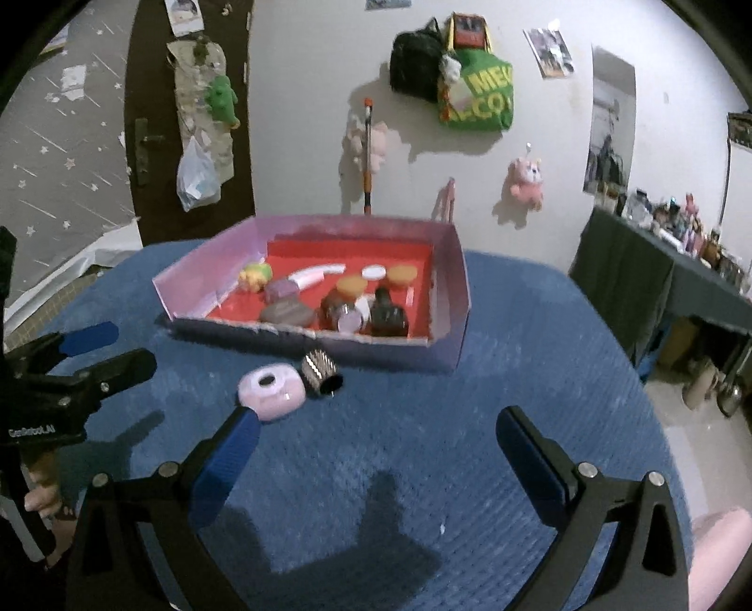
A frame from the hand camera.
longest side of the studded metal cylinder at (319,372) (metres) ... 0.038
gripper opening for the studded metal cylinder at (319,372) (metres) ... 0.026
